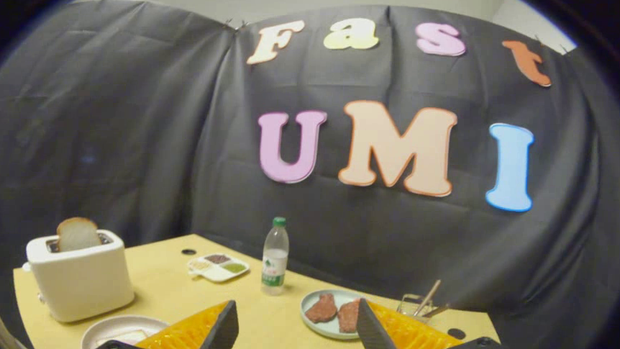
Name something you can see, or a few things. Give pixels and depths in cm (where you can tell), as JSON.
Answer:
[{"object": "green cap", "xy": [279, 222], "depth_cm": 54.5}, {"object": "white plate", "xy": [104, 331]}, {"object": "white toaster", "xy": [78, 283]}, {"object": "small sauce tray", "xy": [218, 267], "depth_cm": 59.7}]

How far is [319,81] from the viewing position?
2.747 feet

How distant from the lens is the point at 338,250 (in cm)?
74.9

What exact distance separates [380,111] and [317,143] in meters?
0.248

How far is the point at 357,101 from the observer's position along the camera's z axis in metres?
0.764

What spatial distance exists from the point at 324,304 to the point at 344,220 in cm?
33.4

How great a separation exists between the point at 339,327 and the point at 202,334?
0.445m

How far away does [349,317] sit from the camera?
423 mm

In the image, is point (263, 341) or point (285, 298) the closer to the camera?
point (263, 341)

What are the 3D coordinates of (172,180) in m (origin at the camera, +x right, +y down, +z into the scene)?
(-0.622, 0.009, 0.945)

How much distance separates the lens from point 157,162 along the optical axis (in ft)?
2.971

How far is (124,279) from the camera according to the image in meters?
0.313

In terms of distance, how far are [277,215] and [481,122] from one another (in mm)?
816

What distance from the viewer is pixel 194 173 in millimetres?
1021

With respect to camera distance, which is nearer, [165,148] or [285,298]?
[285,298]

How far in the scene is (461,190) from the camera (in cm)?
60.3

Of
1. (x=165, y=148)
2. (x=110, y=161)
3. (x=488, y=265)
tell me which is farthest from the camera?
(x=165, y=148)

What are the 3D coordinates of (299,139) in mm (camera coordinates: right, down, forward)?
(-37, -145, 847)
